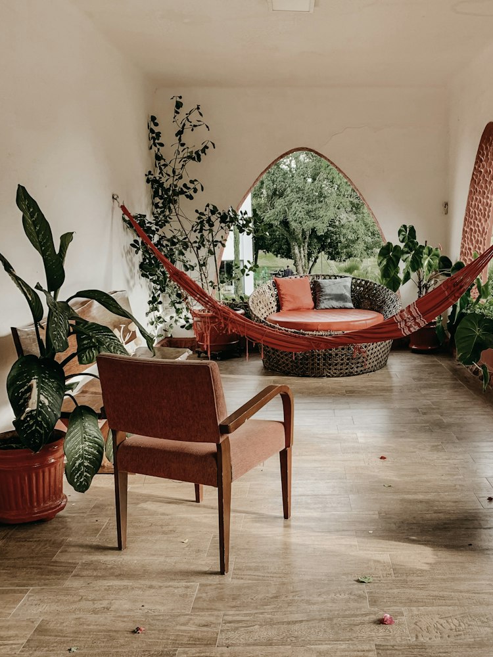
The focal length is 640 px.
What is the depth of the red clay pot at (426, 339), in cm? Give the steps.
Edge pixels: (430, 322), (430, 352)
True size ≈ 26.7 cm
Apparent size = 352 - 322 = 30 px
Depth = focal length * true size / apparent size = 640 * 26.7 / 30 = 569.6 cm
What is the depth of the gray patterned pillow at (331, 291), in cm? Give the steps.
Edge pixels: (314, 292), (351, 292)
True size ≈ 31.3 cm
Apparent size = 351 - 314 = 37 px
Depth = focal length * true size / apparent size = 640 * 31.3 / 37 = 541.4 cm
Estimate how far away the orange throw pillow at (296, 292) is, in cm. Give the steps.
Edge pixels: (277, 293), (312, 293)
True size ≈ 29.3 cm
Apparent size = 312 - 277 = 35 px
Depth = focal length * true size / apparent size = 640 * 29.3 / 35 = 535.8 cm
